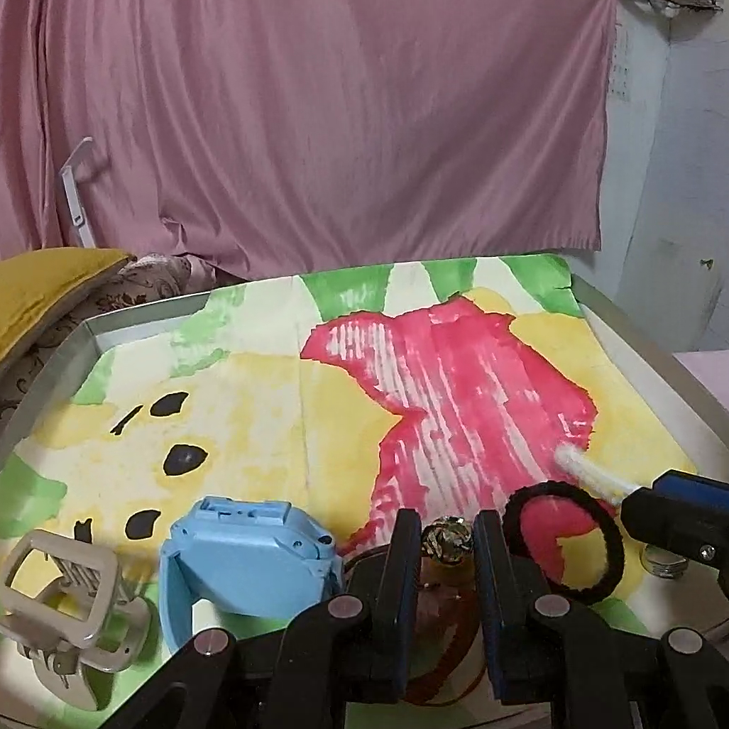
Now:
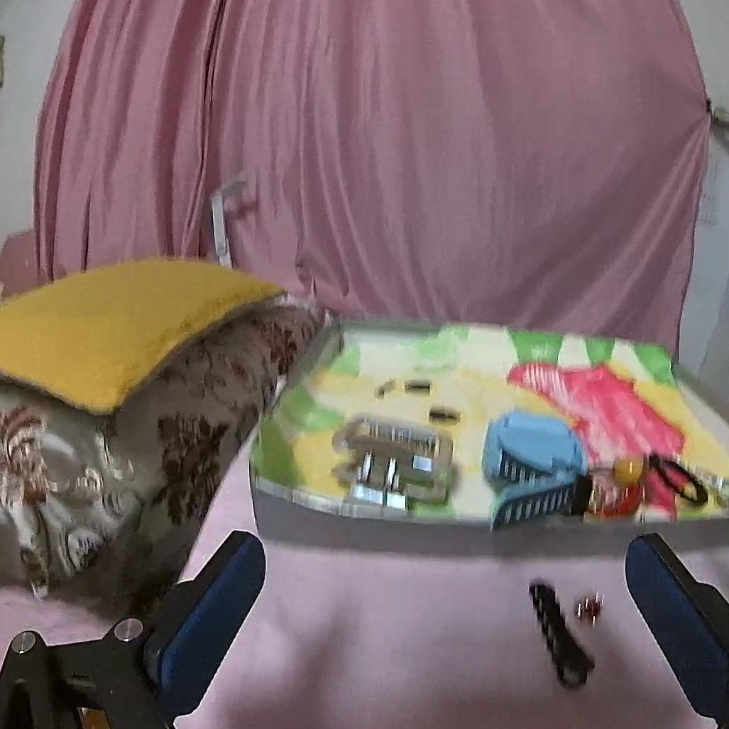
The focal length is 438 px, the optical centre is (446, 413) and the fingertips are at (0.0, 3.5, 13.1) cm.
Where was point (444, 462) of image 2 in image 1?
[100, 616]
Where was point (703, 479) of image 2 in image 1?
[618, 509]
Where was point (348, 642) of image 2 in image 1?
out of view
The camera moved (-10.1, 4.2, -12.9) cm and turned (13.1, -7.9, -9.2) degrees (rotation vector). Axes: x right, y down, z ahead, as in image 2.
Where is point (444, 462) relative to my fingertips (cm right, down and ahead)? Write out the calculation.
In image 1: (100, 616)
Lens distortion: too large to triangulate
Depth by eye: about 21.4 cm
Right of the camera = (x - centre x) * depth / focal length = (444 - 446) * 21.4 / 438 = -0.1 cm
Down from the camera = (y - centre y) * depth / focal length = (462 - 413) * 21.4 / 438 = 2.4 cm
Offset = (right, down, depth) - fingertips = (-0.1, 2.4, 21.4) - (0.0, 3.5, 13.1) = (-0.1, -1.1, 8.3) cm
Would closing now pinch that exact spot? no
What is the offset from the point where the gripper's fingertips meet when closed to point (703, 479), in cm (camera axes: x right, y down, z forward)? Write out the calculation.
In image 1: (618, 509)
Lens distortion: large, but it mostly cancels out here
Corrected for the turn = (618, 509) rotated by (-13.1, 7.9, 9.2) degrees = (683, 670)
Disparity in y = 670 - 479 = 191 px
Pixels from centre = 670 - 413 = 257 px
Depth = (focal length * move down - pixels from centre * move ahead) / disparity = (438 * 4.2 - 257 * (-12.9)) / 191 = (1839.6 - (-3315.3)) / 191 = 5154.9 / 191 = 27.0 cm
Right of the camera: about 18.2 cm
Down from the camera: about 4.7 cm
Offset = (right, down, depth) - fingertips = (18.2, 4.7, 27.0) - (0.0, 3.5, 13.1) = (18.2, 1.2, 13.9) cm
Would closing now pinch that exact spot? no
